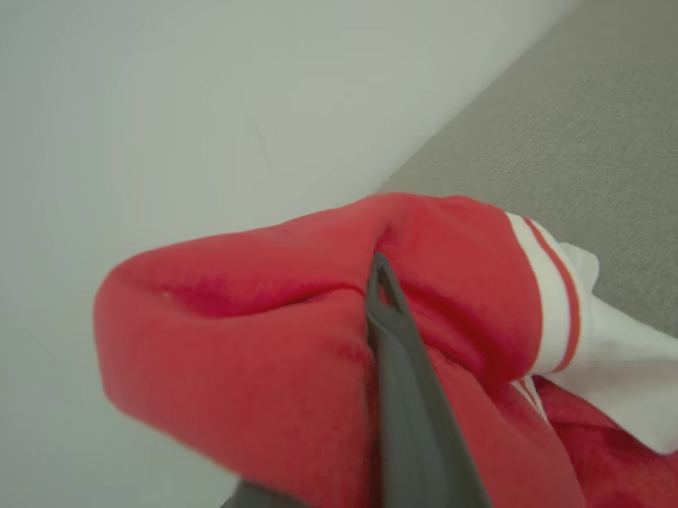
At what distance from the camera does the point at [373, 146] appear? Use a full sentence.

The camera sees the point at [373, 146] at a depth of 44.5 cm.

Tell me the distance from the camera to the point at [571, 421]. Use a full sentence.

The point at [571, 421] appears at a camera distance of 14.4 cm.

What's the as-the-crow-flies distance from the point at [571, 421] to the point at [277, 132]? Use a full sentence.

The distance separating the point at [571, 421] and the point at [277, 132] is roughly 36.5 cm.

